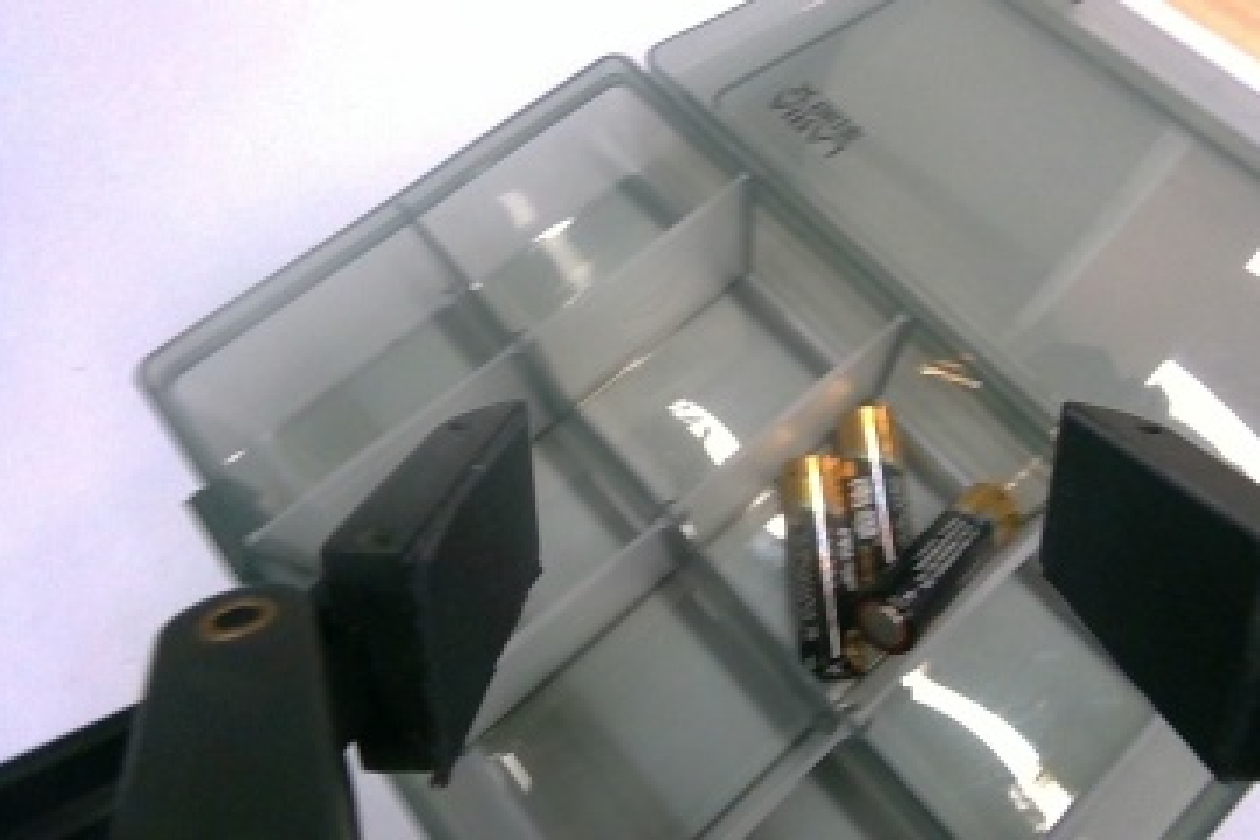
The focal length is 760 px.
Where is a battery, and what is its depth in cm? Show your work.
Location: (974, 526)
Opposite edges: (914, 543), (958, 583)
Apparent size = sqrt((958 - 914)**2 + (583 - 543)**2) = 59 px
Real size ~ 1.1 cm
Distance from the camera = focal length * real size / apparent size = 760 * 1.1 / 59 = 14.2 cm
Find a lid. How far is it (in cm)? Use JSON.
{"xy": [1139, 281], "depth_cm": 19.9}
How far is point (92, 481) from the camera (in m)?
0.189
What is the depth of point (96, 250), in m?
0.214
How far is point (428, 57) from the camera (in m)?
0.236
